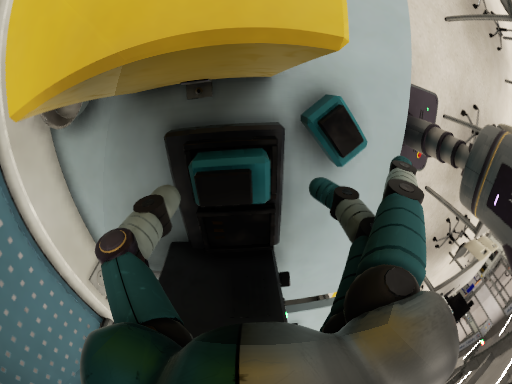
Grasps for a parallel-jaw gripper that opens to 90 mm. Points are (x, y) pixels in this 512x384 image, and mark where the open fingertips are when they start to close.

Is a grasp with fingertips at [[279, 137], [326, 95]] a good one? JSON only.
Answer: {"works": false, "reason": "slips"}

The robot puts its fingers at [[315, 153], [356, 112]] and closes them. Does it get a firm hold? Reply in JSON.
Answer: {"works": true}

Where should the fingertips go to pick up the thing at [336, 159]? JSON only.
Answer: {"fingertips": [[313, 148], [355, 113]]}

